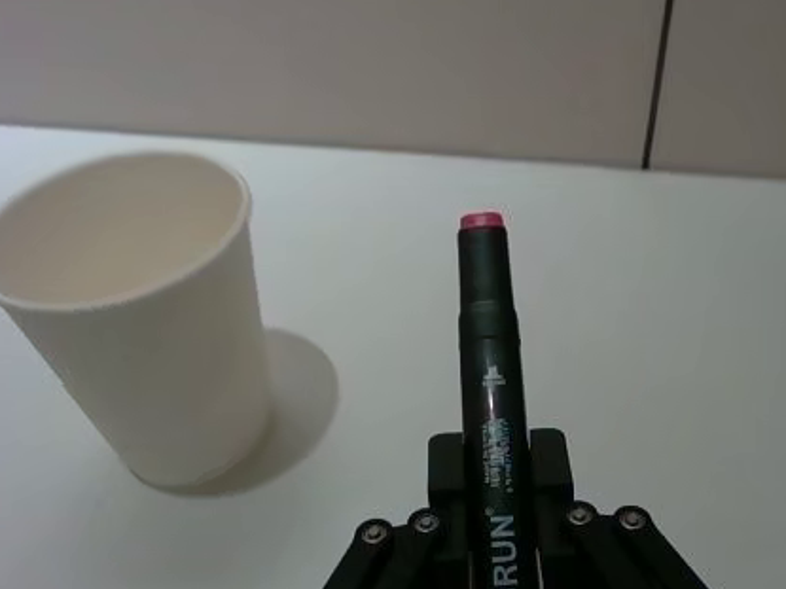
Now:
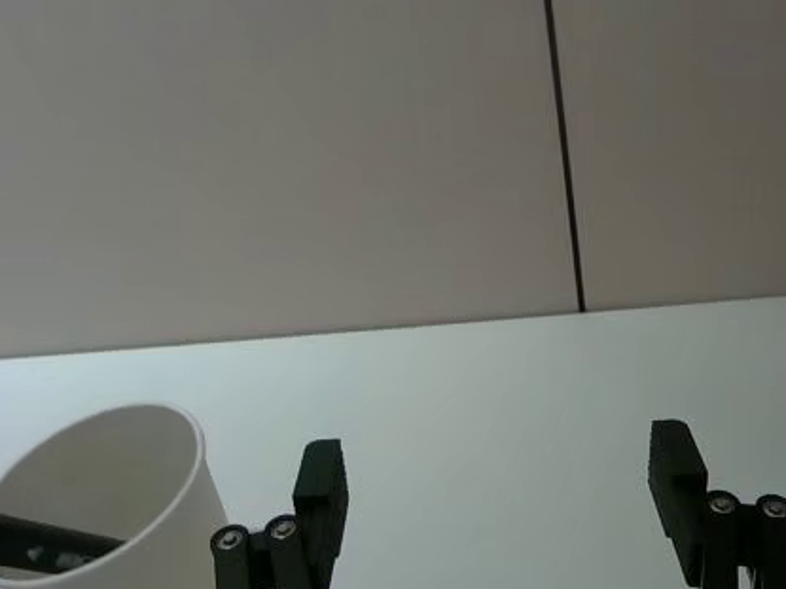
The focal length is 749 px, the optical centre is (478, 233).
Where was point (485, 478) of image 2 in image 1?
hidden
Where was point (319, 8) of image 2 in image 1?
out of view
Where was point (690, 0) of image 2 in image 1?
out of view
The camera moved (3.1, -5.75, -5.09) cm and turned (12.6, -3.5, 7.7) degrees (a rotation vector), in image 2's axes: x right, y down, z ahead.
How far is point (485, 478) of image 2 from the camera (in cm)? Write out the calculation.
Same point in image 1: hidden, so can't triangulate
Estimated depth ≈ 43.7 cm
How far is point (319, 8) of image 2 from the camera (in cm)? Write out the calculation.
Same point in image 1: out of view, so can't triangulate
Estimated depth ≈ 43.7 cm
